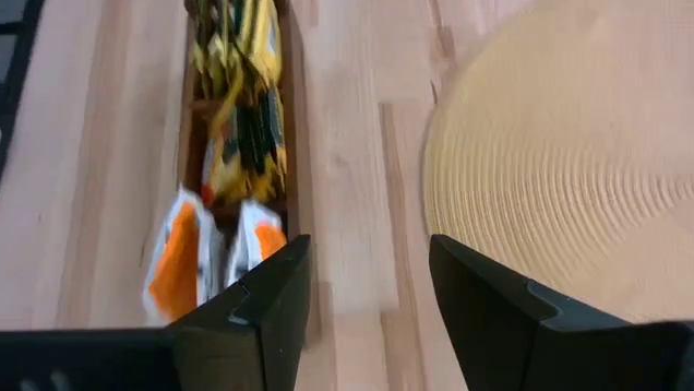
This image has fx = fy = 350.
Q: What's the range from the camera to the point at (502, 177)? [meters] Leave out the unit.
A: 0.25
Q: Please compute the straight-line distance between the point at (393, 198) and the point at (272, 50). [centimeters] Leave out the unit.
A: 13
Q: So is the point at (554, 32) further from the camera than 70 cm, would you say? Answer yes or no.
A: no
